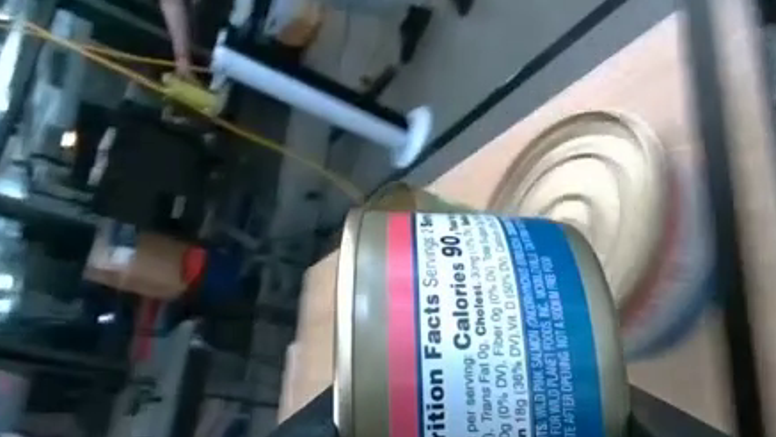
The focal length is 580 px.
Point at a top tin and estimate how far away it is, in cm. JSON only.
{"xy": [585, 178], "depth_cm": 19.9}
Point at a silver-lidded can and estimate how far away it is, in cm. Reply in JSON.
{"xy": [482, 409], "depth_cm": 8.0}
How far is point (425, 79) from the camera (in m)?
2.764
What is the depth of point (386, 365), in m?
0.081
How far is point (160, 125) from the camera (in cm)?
216.6
